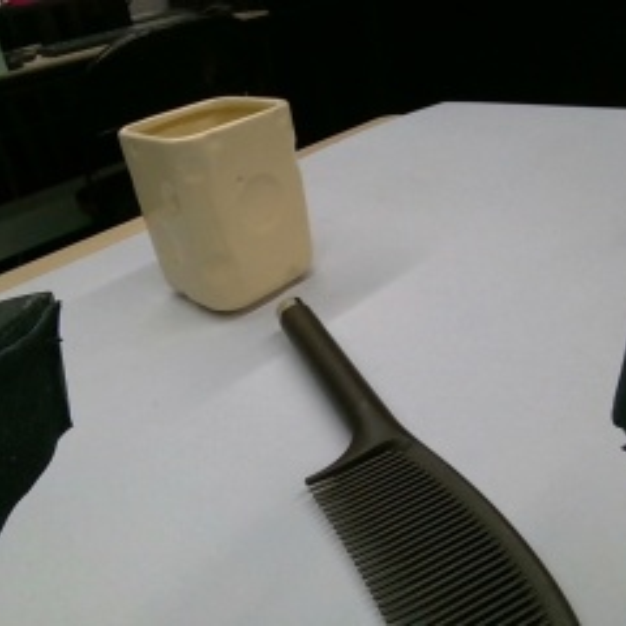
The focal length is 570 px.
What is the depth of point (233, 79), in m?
1.272
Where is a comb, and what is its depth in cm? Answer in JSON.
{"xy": [452, 569], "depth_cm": 17.4}
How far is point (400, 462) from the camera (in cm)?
21.2
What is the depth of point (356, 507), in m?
0.201
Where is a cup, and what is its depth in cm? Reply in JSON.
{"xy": [209, 152], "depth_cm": 29.1}
